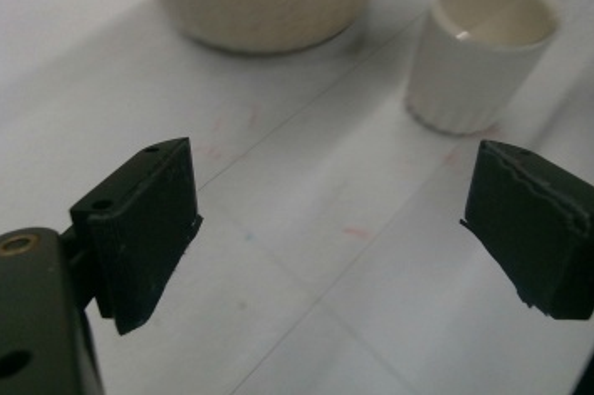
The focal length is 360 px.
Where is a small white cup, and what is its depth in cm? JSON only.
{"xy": [489, 30], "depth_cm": 21.4}
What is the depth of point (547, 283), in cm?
7.5
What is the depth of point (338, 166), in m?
0.214
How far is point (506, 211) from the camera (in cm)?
8.6
